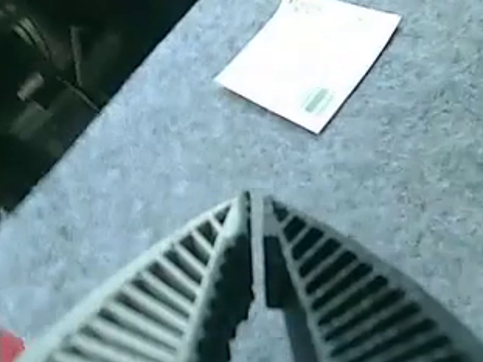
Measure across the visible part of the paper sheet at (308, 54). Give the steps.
Physical size ≈ 6.4 cm
Edges: (266, 107), (348, 4)
Apparent size = √((348 - 266)² + (107 - 4)²) = 132 px
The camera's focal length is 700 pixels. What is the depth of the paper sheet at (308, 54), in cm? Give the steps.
Depth = focal length · physical size / apparent size = 700 · 6.4 / 132 = 33.9 cm
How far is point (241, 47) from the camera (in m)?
0.358
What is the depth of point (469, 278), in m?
0.215
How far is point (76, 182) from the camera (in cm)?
36.2
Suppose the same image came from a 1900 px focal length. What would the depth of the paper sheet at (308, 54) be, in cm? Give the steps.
Depth = focal length · physical size / apparent size = 1900 · 6.4 / 132 = 92.1 cm
